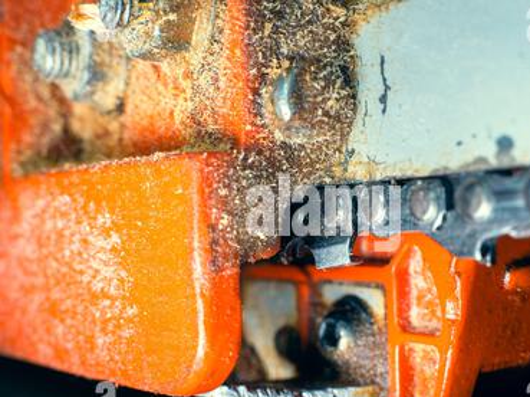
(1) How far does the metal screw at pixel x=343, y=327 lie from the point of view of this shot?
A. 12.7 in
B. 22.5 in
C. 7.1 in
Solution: C. 7.1 in
